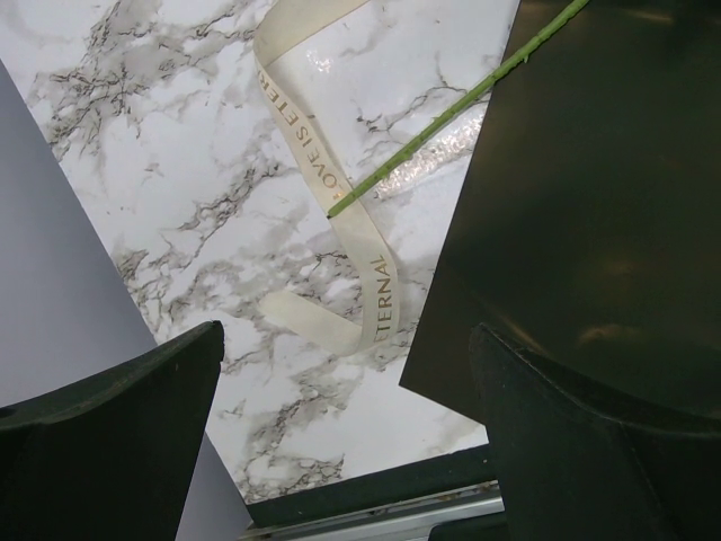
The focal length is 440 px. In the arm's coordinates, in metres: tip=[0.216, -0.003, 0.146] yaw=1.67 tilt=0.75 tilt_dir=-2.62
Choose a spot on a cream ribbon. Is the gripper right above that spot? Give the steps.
Cream ribbon: pixel (291, 21)
Spot straight below the gripper: (431, 264)
Gap right in the image ≈ -0.088 m
Gap up in the image ≈ 0.146 m
Image right, in the arm's axes = (cos(yaw), sin(yaw)) = (cos(1.67), sin(1.67)) = (-0.099, 0.995)
Image up, in the arm's axes = (-sin(yaw), cos(yaw)) = (-0.995, -0.099)
Move = gap right × image right + gap up × image up = -0.088 × (-0.099, 0.995) + 0.146 × (-0.995, -0.099) = (-0.137, -0.102) m
Goal = tip + move = (0.216, -0.003) + (-0.137, -0.102) = (0.079, -0.105) m
Distance to move = √((-0.137)² + (-0.102)²) = 0.171 m
Lined up (within 0.02 m)? 0.171 ≥ 0.02, so no
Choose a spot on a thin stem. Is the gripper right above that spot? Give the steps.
Thin stem: pixel (403, 154)
Spot straight below the gripper: (431, 264)
Gap right in the image ≈ -0.016 m
Gap up in the image ≈ 0.066 m
Image right, in the arm's axes = (cos(yaw), sin(yaw)) = (cos(1.67), sin(1.67)) = (-0.099, 0.995)
Image up, in the arm's axes = (-sin(yaw), cos(yaw)) = (-0.995, -0.099)
Move = gap right × image right + gap up × image up = -0.016 × (-0.099, 0.995) + 0.066 × (-0.995, -0.099) = (-0.064, -0.022) m
Goal = tip + move = (0.216, -0.003) + (-0.064, -0.022) = (0.152, -0.025) m
Distance to move = √((-0.064)² + (-0.022)²) = 0.068 m
Lined up (within 0.02 m)? 0.068 ≥ 0.02, so no
